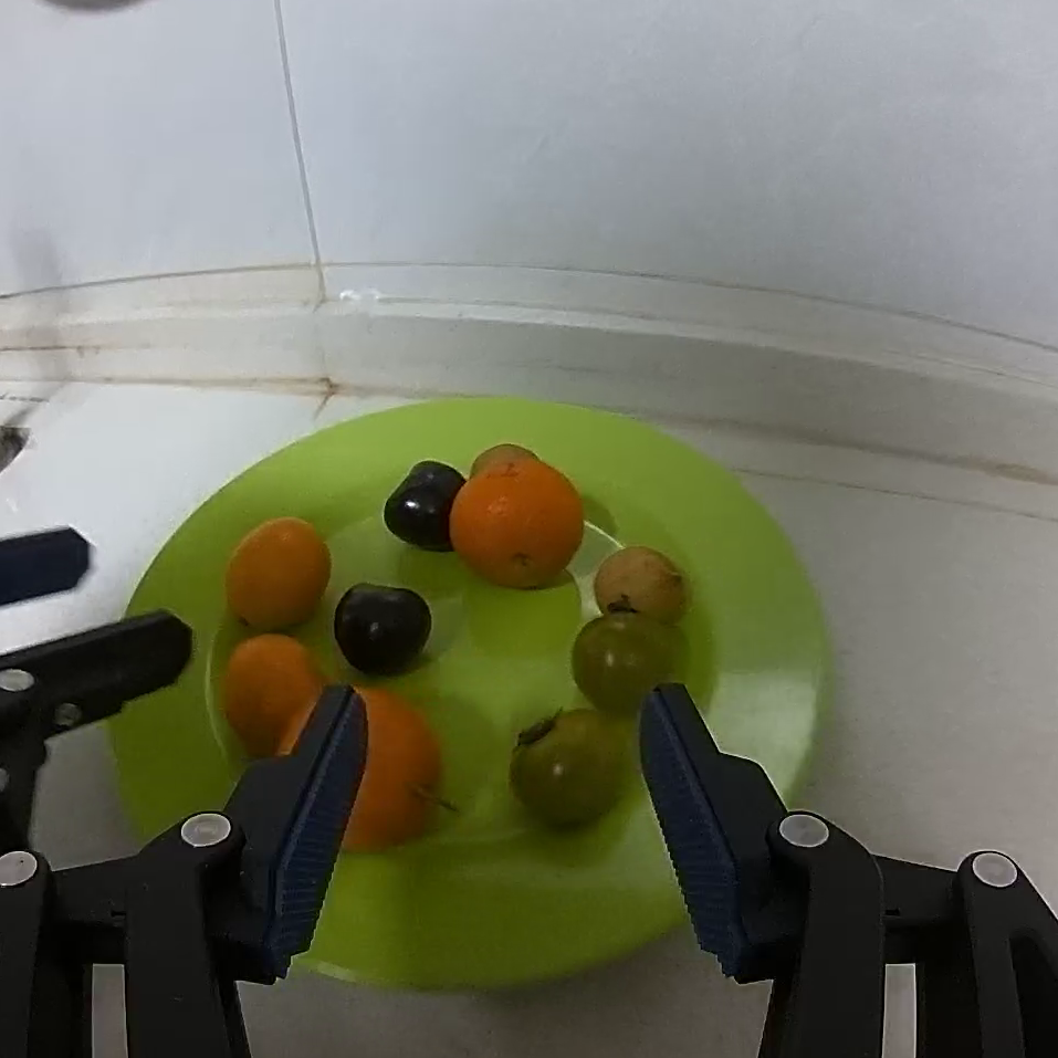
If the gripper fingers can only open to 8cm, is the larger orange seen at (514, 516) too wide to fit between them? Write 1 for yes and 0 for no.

0

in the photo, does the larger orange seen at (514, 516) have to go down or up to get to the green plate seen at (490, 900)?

down

